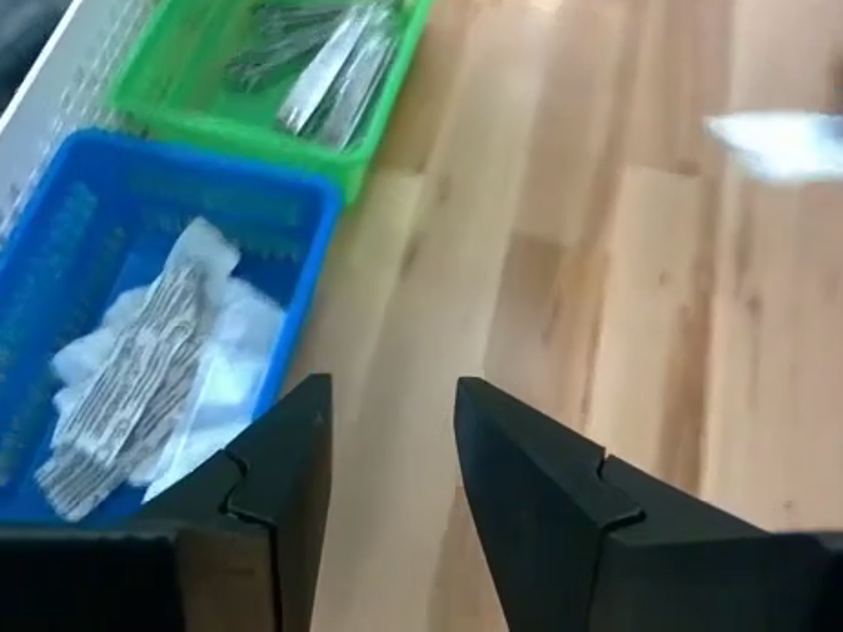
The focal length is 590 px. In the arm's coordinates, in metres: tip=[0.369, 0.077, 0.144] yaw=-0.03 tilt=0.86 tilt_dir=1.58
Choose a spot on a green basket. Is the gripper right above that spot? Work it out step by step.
Green basket: at (175, 95)
Spot straight below the gripper: (388, 528)
Offset right in the image ≈ -0.091 m
Offset up in the image ≈ 0.180 m
Image right, in the arm's axes = (cos(yaw), sin(yaw)) = (cos(-0.03), sin(-0.03)) = (1.000, -0.030)
Image up, in the arm's axes = (-sin(yaw), cos(yaw)) = (0.030, 1.000)
Move = offset right × image right + offset up × image up = -0.091 × (1.000, -0.030) + 0.180 × (0.030, 1.000) = (-0.086, 0.183) m
New position = tip + move = (0.369, 0.077) + (-0.086, 0.183) = (0.283, 0.260) m
Length of the move = √((-0.086)² + 0.183²) = 0.202 m
Lined up (within 0.02 m)? 0.202 ≥ 0.02, so no
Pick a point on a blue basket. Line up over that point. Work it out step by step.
Blue basket: at (126, 186)
Spot straight below the gripper: (388, 528)
Offset right in the image ≈ -0.105 m
Offset up in the image ≈ 0.128 m
Image right, in the arm's axes = (cos(yaw), sin(yaw)) = (cos(-0.03), sin(-0.03)) = (1.000, -0.030)
Image up, in the arm's axes = (-sin(yaw), cos(yaw)) = (0.030, 1.000)
Move = offset right × image right + offset up × image up = -0.105 × (1.000, -0.030) + 0.128 × (0.030, 1.000) = (-0.101, 0.131) m
New position = tip + move = (0.369, 0.077) + (-0.101, 0.131) = (0.268, 0.208) m
Length of the move = √((-0.101)² + 0.131²) = 0.165 m
Lined up before moving (within 0.02 m)? 0.165 ≥ 0.02, so no
